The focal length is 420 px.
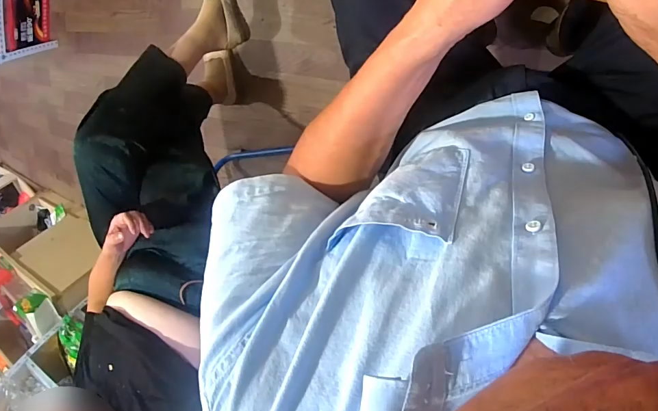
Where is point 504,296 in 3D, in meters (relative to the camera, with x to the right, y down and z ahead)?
(0.091, 0.051, 0.210)

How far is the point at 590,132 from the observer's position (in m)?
0.353

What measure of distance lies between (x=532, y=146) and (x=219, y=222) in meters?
0.280

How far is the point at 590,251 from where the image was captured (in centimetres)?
21.3

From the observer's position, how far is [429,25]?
259 millimetres

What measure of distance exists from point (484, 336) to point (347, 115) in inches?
8.57

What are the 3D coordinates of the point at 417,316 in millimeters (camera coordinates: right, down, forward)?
(45, 61, 220)

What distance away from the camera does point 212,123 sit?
139.1 cm

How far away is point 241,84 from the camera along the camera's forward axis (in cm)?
127.4

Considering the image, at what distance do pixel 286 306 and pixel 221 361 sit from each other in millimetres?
56

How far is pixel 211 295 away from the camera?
0.971ft

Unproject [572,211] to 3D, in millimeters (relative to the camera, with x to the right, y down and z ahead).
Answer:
(161, 8, 249)

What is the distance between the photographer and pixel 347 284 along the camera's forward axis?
9.99 inches

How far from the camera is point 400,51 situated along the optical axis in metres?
0.283

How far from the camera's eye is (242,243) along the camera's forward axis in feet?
1.059

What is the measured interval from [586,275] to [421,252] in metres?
0.102
